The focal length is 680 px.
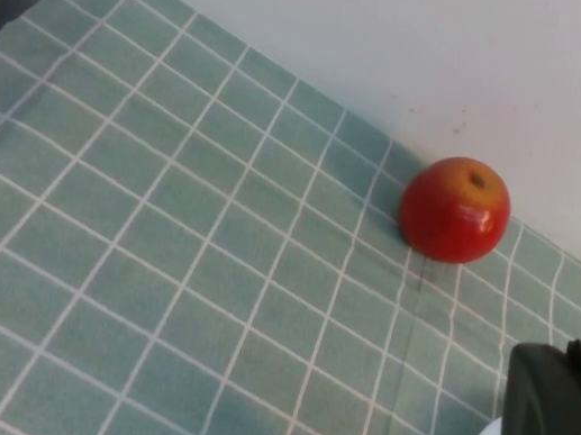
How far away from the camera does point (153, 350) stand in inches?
15.14

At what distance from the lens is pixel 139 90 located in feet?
1.583

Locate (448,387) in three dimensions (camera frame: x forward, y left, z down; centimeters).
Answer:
(47.6, -11.0, 11.8)

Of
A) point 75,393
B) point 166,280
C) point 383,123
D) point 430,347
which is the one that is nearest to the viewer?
point 75,393

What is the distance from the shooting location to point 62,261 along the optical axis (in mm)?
387

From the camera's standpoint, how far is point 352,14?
1.695 ft

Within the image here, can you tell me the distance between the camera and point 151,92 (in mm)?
486

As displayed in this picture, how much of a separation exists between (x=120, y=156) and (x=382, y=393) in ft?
0.753

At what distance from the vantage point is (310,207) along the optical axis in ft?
1.648

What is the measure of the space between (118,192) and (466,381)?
274mm

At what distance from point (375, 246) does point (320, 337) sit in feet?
0.324

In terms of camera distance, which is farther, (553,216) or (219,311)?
(553,216)

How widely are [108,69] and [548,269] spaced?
400 mm

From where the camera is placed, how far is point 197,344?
0.400 meters

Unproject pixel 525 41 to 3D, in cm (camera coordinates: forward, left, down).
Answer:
(49.3, -16.9, -12.7)

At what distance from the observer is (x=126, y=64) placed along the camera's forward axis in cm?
48.9

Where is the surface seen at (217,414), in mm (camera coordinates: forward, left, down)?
(383, 41, 110)

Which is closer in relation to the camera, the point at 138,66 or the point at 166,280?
the point at 166,280

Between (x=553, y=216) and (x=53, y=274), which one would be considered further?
(x=553, y=216)

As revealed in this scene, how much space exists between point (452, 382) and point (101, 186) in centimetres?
27.3

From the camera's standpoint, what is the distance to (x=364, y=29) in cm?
52.3

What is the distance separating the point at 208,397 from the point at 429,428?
0.156 metres

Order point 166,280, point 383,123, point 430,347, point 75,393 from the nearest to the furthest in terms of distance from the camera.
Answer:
point 75,393, point 166,280, point 430,347, point 383,123
